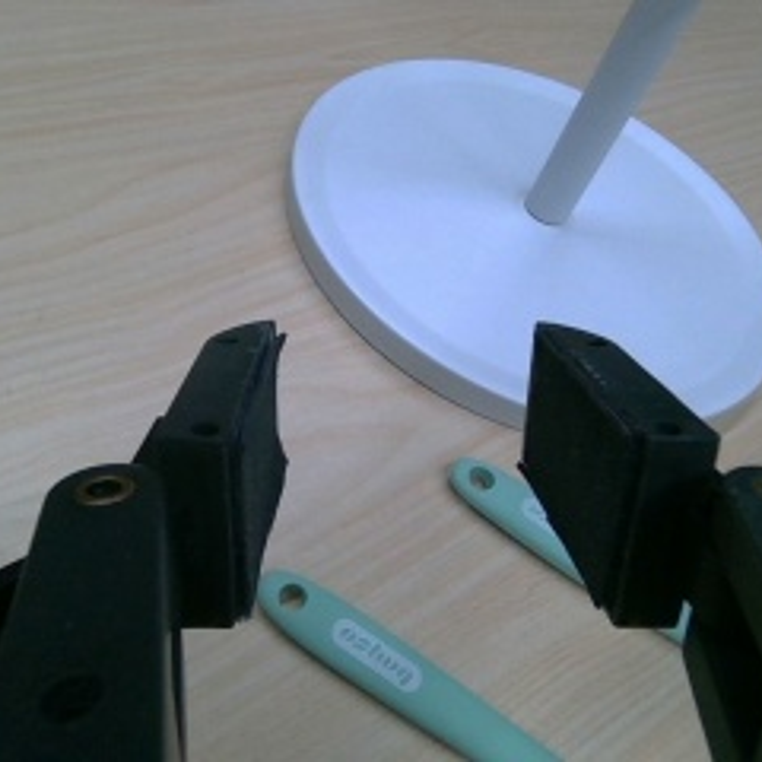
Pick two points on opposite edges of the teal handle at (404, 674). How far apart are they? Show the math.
Real size ≈ 1.3 cm
Opposite edges: (385, 702), (418, 655)
Size in the image = √((418 − 385)² + (702 − 655)²) = 57 px
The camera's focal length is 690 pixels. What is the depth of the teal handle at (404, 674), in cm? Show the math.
Distance = focal length × real size / size in the image = 690 × 1.3 / 57 = 15.7 cm
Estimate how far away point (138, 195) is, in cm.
24.6
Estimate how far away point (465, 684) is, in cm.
17.5
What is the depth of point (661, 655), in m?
0.192
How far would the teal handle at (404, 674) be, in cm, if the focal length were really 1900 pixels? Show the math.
Distance = focal length × real size / size in the image = 1900 × 1.3 / 57 = 43.3 cm
